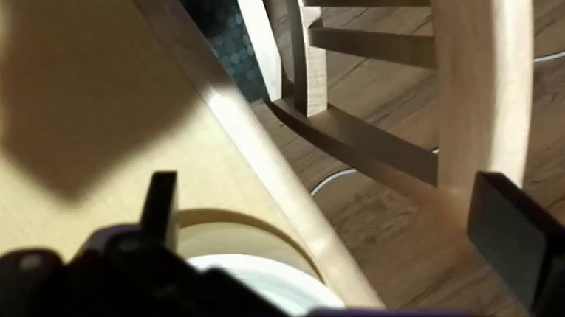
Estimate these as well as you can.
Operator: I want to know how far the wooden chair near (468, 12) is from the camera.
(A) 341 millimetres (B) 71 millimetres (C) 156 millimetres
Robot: A
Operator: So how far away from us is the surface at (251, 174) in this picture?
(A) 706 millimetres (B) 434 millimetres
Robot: B
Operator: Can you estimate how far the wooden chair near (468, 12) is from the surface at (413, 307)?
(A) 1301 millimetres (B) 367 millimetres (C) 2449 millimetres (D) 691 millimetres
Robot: A
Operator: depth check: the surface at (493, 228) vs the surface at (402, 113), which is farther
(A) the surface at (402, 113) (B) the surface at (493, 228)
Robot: A
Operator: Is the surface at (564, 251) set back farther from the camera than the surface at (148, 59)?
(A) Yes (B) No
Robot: B
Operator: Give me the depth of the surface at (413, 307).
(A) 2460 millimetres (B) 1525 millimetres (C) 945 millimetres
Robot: B
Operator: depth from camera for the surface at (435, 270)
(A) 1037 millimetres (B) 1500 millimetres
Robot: B
